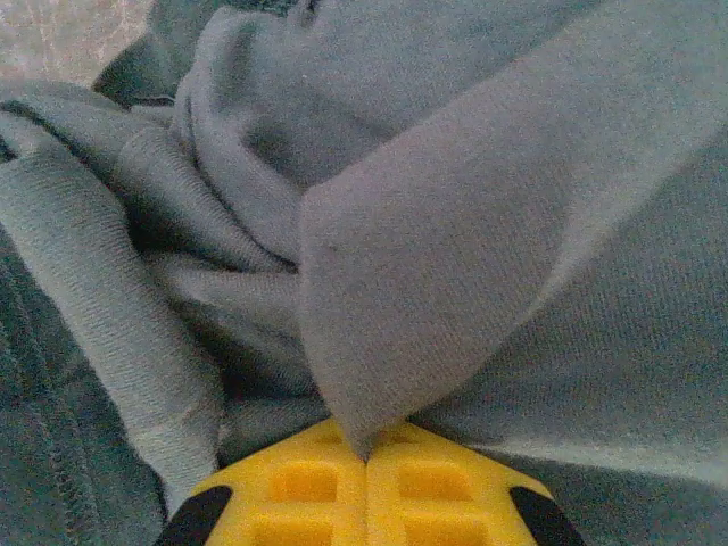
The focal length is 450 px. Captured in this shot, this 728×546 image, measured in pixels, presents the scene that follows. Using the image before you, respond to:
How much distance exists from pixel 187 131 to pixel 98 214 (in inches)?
1.03

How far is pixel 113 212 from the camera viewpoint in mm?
78

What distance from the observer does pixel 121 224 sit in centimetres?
7.8

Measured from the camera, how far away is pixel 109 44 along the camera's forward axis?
17.7 centimetres

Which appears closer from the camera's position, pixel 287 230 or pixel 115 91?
pixel 287 230

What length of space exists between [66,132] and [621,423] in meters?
0.11

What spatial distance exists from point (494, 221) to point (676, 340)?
3.6cm

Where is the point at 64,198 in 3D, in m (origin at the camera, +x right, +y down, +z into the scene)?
(-0.050, -0.012, 0.072)

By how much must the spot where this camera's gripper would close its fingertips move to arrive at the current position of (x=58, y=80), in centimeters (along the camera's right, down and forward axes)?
(-13.3, -11.6, 9.6)

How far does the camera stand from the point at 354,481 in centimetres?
6.6

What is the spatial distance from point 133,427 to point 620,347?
0.08 m

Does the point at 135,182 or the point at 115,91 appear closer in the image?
the point at 135,182

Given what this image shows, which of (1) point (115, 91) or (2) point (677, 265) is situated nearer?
(2) point (677, 265)

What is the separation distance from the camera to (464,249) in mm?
69

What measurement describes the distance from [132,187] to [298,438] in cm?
5.6

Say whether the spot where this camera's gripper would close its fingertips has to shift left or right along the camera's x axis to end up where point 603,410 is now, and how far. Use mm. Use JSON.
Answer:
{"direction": "right", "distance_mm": 40}

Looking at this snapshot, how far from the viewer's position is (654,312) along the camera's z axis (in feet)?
0.23

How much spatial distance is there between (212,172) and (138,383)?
0.133ft

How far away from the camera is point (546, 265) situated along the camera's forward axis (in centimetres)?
7.0

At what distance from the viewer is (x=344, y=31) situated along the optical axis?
78 millimetres

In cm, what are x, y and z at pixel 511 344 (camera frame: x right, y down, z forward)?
(2.4, 1.3, 7.6)

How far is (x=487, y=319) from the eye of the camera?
0.235 feet

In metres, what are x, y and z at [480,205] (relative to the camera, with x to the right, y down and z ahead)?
(0.017, -0.010, 0.067)

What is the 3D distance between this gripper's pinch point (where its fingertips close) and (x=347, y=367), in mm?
29

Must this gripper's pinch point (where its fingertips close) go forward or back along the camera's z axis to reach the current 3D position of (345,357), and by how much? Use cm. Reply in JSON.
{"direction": "back", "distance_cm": 2.1}
